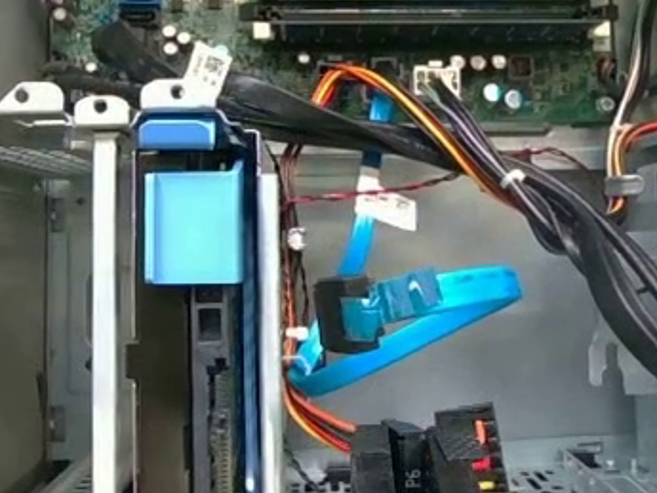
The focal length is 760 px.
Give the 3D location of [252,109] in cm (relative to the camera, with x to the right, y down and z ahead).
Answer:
(-2.5, -4.6, 25.1)

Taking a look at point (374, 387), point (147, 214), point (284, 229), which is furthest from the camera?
point (374, 387)

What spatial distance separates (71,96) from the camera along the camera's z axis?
0.282 meters

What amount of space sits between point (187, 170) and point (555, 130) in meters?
0.204

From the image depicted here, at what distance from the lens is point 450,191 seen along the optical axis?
33.6 cm

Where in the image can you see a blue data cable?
(395,305)

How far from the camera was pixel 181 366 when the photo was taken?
0.601 feet

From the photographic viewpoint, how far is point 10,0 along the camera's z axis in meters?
0.268

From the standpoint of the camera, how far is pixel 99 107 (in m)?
0.177

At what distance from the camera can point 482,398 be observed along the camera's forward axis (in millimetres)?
339

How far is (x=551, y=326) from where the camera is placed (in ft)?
1.118

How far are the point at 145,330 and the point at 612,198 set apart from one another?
206mm

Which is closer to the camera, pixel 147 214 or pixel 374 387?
pixel 147 214

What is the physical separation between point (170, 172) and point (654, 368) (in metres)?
0.147

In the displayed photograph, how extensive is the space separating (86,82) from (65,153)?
36 millimetres

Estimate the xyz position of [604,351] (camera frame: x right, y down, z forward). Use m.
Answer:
(0.103, 0.039, 0.281)

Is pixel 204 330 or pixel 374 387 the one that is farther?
pixel 374 387

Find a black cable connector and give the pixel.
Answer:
(404, 465)

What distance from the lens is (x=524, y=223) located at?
1.111 feet
